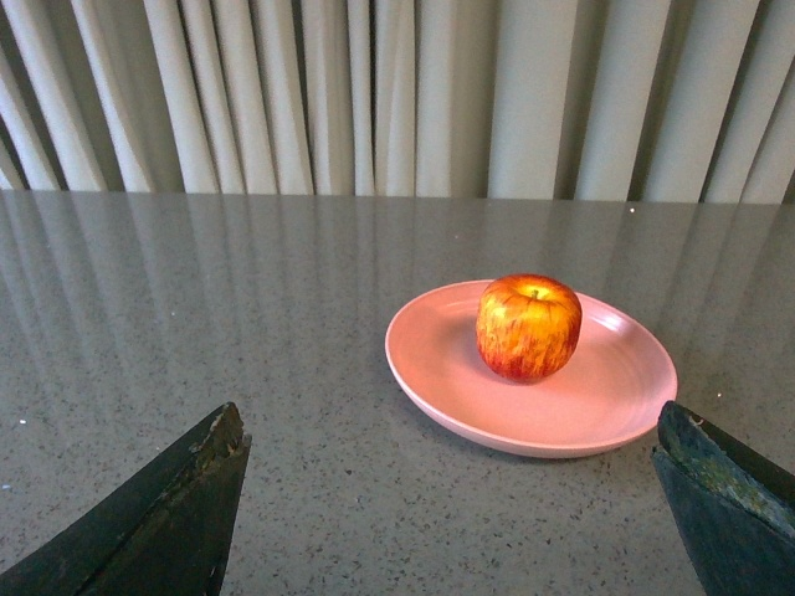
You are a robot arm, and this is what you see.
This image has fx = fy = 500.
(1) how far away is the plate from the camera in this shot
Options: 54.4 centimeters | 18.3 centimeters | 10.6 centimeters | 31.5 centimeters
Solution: 31.5 centimeters
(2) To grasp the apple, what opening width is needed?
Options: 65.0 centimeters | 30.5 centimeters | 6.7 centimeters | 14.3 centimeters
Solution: 6.7 centimeters
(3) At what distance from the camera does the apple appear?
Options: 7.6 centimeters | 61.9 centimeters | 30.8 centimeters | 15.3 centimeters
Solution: 30.8 centimeters
